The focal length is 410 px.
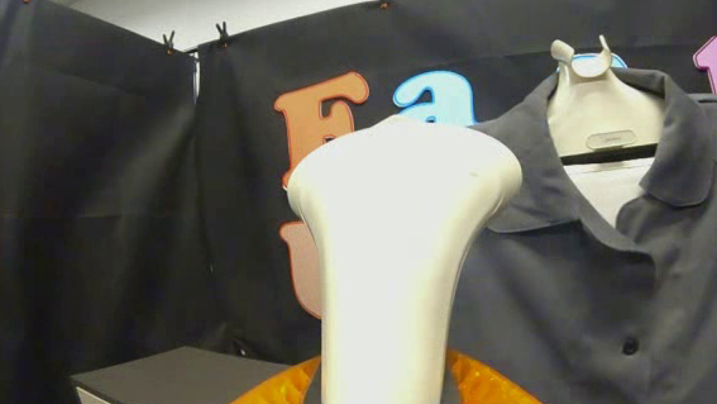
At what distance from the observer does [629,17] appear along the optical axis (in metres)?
0.879

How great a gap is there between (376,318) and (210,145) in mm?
1304

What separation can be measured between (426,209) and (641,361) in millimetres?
332

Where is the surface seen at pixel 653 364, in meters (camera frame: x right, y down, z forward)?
(0.269, 0.178, 0.284)

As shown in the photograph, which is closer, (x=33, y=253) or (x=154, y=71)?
(x=33, y=253)

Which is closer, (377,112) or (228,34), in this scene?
(377,112)

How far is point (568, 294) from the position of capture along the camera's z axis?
1.101 ft

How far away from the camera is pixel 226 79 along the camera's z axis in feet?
4.329

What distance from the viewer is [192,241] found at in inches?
47.69

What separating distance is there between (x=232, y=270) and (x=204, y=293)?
0.124 m

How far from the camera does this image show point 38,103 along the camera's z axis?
0.787 m

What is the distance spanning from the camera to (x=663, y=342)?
0.941 ft

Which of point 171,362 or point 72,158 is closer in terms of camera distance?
point 171,362

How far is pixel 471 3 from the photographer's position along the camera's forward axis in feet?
3.504

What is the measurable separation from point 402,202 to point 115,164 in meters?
1.133

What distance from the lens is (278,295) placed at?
1.193 meters

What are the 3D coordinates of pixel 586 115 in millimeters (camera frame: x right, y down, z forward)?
(240, -102, 381)

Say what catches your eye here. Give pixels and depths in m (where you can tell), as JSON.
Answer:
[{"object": "white garment steamer", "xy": [387, 307], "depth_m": 0.112}, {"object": "dark box", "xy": [165, 395], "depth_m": 0.558}, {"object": "dark grey short-sleeved shirt", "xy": [672, 294], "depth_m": 0.296}, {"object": "white hanger stand", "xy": [602, 115]}]
